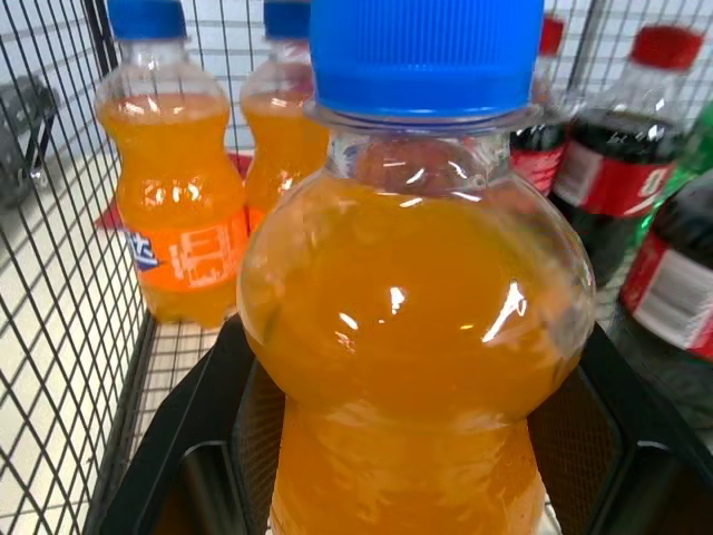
range offset pixel (636, 55) behind pixel (428, 402): 17.1cm
closer to camera (pixel (168, 260) vs pixel (369, 21)): pixel (369, 21)
dist pixel (148, 406) to pixel (168, 260): 7.4cm
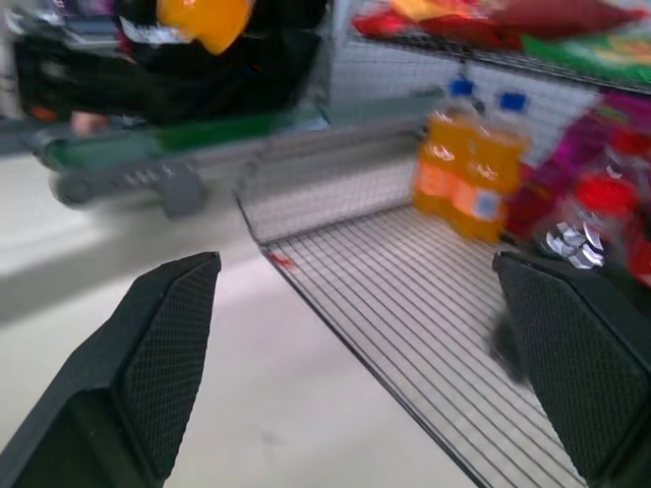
range offset pixel (391, 331) behind pixel (540, 53): 11.7cm
closer to camera (pixel (237, 254) vs pixel (333, 318)): pixel (333, 318)
dist pixel (540, 53) to pixel (542, 326): 19.5cm
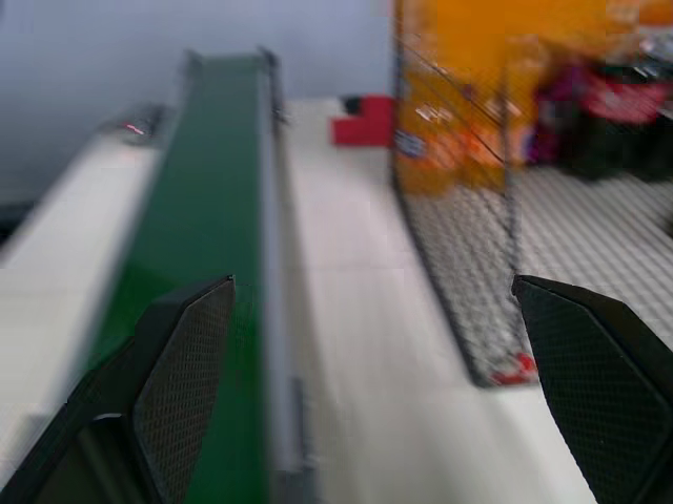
closer to camera (pixel (508, 382) vs pixel (171, 370)): pixel (171, 370)
dist pixel (347, 424) to pixel (636, 401): 18.8cm
